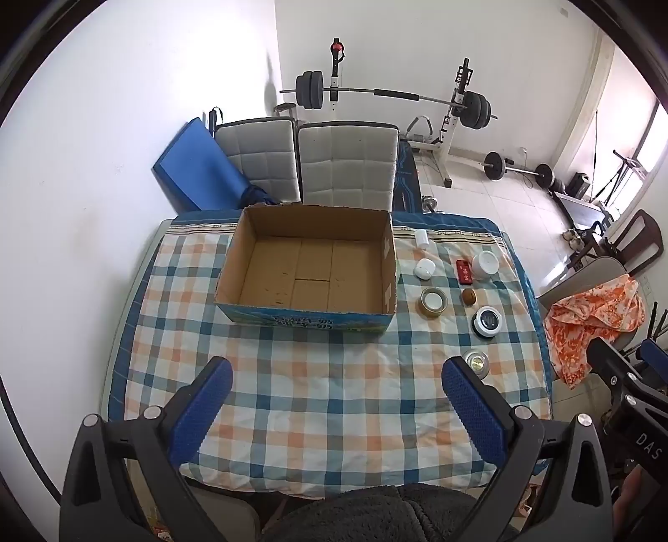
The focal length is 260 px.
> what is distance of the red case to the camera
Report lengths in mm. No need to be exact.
The distance between the camera and the red case comes out to 554 mm.
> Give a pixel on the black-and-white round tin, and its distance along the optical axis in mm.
(487, 321), 481 mm
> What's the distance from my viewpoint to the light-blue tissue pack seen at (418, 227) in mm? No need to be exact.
I can't answer that: there isn't a light-blue tissue pack in the photo.
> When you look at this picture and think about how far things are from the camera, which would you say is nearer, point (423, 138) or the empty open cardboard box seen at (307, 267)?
Between point (423, 138) and the empty open cardboard box seen at (307, 267), the one more in the foreground is the empty open cardboard box seen at (307, 267).
